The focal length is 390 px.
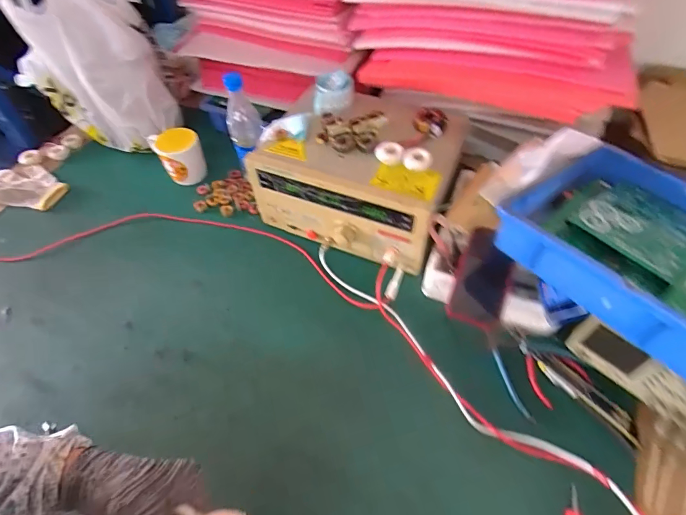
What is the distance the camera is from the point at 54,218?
0.82 meters

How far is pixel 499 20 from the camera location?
1.929 ft

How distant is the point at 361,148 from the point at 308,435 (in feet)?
1.47

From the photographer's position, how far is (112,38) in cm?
76.6

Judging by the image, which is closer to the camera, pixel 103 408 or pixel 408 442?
pixel 408 442

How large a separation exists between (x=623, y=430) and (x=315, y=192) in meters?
0.55

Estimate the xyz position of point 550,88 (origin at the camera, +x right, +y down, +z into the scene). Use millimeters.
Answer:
(340, -278, 645)

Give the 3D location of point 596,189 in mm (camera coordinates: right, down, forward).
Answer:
(397, -107, 616)

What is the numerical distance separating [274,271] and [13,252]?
1.727ft

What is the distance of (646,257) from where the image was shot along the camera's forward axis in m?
0.51

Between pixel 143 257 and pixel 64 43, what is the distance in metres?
0.41

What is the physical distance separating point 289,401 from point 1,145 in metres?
1.27

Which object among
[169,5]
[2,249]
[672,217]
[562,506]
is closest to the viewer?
[562,506]

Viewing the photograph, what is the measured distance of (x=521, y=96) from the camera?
671mm

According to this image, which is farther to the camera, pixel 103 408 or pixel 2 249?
pixel 2 249

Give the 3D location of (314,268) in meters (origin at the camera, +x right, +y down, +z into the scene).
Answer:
(-0.050, 0.021, 0.703)

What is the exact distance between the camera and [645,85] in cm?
78.3

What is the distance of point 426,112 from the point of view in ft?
2.19

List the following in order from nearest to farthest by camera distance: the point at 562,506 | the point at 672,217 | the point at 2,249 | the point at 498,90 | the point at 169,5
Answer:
the point at 562,506, the point at 672,217, the point at 498,90, the point at 2,249, the point at 169,5

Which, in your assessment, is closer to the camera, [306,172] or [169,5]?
[306,172]

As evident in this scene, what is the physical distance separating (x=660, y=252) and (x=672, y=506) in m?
0.29

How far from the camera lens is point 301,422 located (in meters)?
0.57

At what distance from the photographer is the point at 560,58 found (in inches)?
23.90
